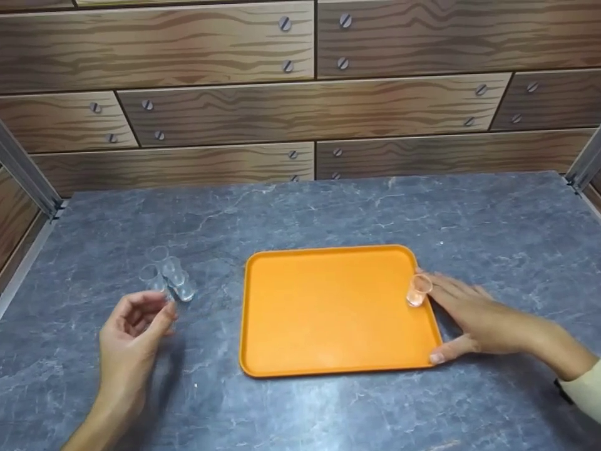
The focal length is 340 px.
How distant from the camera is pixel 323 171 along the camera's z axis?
753mm

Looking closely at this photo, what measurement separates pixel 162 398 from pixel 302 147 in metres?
0.50

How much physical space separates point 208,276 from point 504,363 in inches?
19.31

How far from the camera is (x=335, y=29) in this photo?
53.2 centimetres

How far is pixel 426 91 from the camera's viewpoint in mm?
619

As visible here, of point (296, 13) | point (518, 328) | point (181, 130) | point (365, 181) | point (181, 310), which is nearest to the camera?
point (518, 328)

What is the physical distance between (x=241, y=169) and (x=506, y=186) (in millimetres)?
579

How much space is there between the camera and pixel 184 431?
1.509ft

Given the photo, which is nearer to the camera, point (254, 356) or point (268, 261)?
point (254, 356)

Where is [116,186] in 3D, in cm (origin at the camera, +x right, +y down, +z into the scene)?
(-41.5, -8.9, 76.8)

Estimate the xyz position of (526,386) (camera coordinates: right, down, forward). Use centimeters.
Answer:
(31.8, 22.6, 48.3)

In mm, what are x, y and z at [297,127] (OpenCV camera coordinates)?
(-6, -192, 664)

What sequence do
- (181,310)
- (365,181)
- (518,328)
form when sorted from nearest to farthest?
(518,328), (181,310), (365,181)

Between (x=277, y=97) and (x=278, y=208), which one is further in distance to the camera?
(x=278, y=208)

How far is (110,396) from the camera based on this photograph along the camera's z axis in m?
0.37

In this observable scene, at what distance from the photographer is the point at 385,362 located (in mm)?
504

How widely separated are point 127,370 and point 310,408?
0.791ft

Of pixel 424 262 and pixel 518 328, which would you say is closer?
pixel 518 328

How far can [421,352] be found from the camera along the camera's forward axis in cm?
51.2

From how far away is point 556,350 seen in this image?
1.335 ft

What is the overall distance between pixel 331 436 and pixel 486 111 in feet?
2.05

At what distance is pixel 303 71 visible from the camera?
1.907ft

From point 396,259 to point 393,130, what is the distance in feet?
0.86
